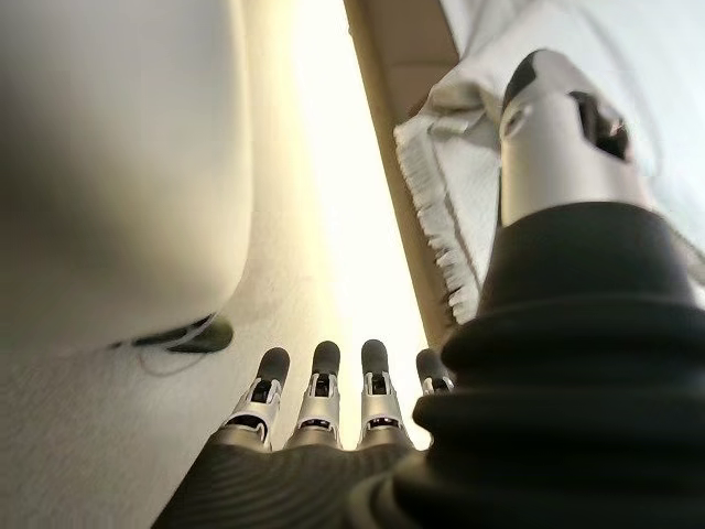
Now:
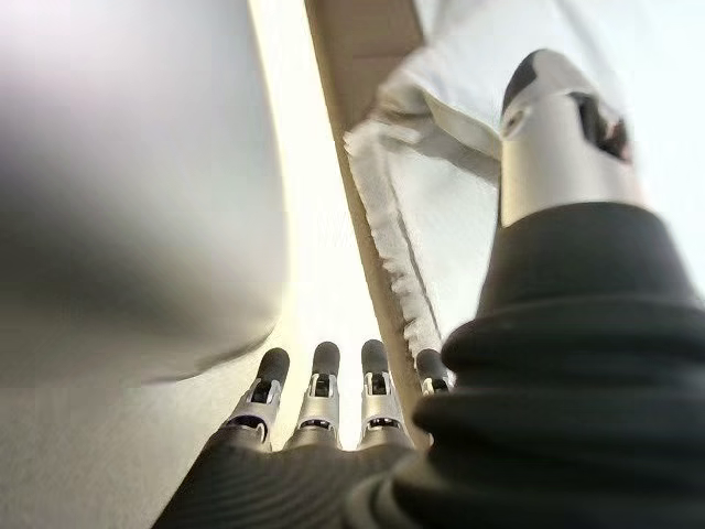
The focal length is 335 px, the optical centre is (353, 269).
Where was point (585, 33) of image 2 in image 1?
[609, 45]
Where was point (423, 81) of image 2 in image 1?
[477, 77]
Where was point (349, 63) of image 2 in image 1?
[398, 67]
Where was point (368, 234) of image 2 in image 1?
[411, 215]
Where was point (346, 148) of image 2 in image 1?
[396, 138]
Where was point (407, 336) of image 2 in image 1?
[451, 304]
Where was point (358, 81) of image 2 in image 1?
[406, 82]
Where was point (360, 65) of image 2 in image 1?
[407, 70]
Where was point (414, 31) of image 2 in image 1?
[452, 44]
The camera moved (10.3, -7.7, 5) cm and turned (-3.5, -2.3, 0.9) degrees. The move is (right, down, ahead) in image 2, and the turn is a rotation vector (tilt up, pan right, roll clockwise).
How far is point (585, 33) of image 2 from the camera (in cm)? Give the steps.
In image 1: (609, 45)
Lens distortion: small
With the camera's turn undone = (609, 45) rotated by (3.5, 2.3, -0.9) degrees = (640, 1)
Shift in x = 640 - 585 = 55 px
Pixels from centre = 640 - 353 = 287 px
Depth = (focal length × move right - pixels from centre × move ahead) / shift = (335 × 10.3 - 287 × 5) / 55 = (3450.5 - 1435) / 55 = 2015.5 / 55 = 36.6 cm
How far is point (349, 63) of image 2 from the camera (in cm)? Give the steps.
In image 1: (398, 67)
Lens distortion: small
With the camera's turn undone = (398, 67) rotated by (3.5, 2.3, -0.9) degrees = (410, 36)
Shift in x = 410 - 349 = 61 px
Pixels from centre = 410 - 353 = 57 px
Depth = (focal length × move right - pixels from centre × move ahead) / shift = (335 × 10.3 - 57 × 5) / 61 = (3450.5 - 285) / 61 = 3165.5 / 61 = 51.9 cm
